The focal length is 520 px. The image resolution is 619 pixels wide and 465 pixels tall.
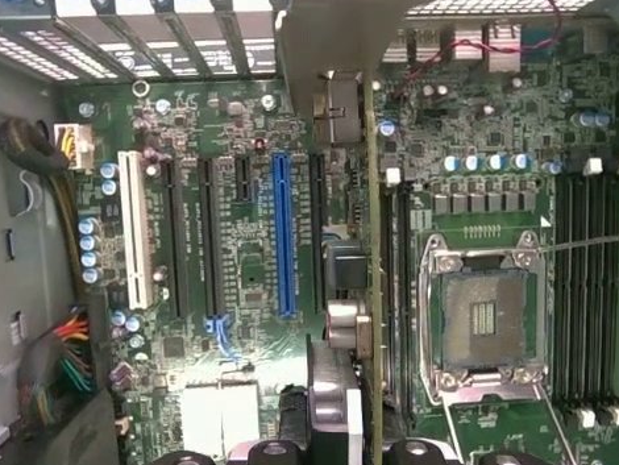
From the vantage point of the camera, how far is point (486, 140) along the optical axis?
0.299 metres

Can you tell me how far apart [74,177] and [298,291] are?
0.461 ft

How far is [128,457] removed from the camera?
0.994 feet

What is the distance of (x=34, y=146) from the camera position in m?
0.239

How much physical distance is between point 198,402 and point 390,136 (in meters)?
0.189

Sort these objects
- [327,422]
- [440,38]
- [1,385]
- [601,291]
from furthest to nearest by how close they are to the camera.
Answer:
1. [601,291]
2. [440,38]
3. [1,385]
4. [327,422]

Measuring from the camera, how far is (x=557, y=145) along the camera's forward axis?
11.86 inches

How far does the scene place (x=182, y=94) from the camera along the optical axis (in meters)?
0.290

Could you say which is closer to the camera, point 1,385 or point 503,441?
point 1,385

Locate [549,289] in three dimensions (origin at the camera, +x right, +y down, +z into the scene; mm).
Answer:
(143, 34, 307)

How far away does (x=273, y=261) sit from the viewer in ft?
0.980

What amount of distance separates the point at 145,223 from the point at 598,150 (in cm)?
26.2

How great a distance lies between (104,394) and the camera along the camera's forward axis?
27.2 cm

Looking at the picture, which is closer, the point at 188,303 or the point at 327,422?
the point at 327,422

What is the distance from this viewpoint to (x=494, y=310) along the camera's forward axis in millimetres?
306

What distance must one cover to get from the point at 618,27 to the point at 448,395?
21.9 cm

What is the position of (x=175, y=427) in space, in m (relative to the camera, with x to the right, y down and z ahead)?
(-0.079, 0.115, 0.302)

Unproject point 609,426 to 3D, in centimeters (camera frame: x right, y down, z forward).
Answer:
(18.5, 12.0, 31.4)

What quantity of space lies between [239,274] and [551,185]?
0.189 meters

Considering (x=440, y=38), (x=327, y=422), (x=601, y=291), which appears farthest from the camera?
(x=601, y=291)

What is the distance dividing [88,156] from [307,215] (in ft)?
0.403

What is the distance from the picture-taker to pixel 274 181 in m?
0.291

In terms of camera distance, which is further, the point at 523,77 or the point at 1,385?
the point at 523,77
